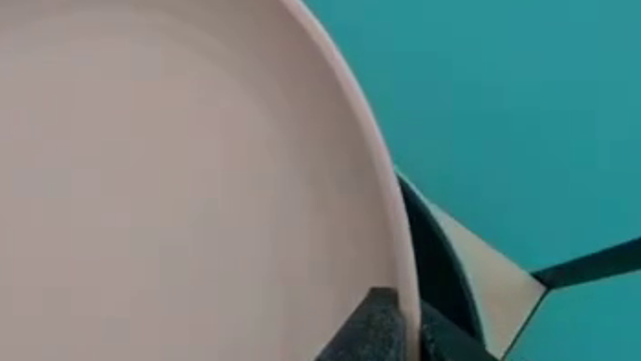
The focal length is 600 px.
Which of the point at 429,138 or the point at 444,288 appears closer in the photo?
the point at 444,288

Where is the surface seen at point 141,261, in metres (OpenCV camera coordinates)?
(-0.043, 0.019, 0.143)

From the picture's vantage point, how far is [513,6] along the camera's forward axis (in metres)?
0.321

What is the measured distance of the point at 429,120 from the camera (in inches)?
11.94

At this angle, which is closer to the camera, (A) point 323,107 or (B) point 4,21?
(A) point 323,107

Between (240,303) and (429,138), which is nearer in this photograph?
(240,303)

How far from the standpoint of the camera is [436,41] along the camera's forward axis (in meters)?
0.314

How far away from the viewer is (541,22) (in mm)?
320

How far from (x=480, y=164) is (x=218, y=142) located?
0.192 meters

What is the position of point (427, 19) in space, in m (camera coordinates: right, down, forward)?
(0.057, -0.085, 0.316)

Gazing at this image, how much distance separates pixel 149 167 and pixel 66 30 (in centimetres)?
4.1

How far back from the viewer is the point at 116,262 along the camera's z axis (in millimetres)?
145

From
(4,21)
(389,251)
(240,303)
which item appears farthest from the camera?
(4,21)

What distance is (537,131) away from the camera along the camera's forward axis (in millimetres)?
305

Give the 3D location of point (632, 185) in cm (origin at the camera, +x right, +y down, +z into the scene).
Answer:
(16.1, 0.3, 30.0)

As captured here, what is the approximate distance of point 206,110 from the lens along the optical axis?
13.9cm

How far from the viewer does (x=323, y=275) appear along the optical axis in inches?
4.81

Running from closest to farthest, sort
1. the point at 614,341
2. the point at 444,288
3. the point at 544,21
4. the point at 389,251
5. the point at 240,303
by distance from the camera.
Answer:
the point at 389,251 < the point at 240,303 < the point at 444,288 < the point at 614,341 < the point at 544,21

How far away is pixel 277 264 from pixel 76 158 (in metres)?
0.062

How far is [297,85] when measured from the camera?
126mm

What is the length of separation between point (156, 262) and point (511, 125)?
219 millimetres

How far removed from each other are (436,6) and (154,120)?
21.6cm

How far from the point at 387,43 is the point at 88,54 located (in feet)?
0.625
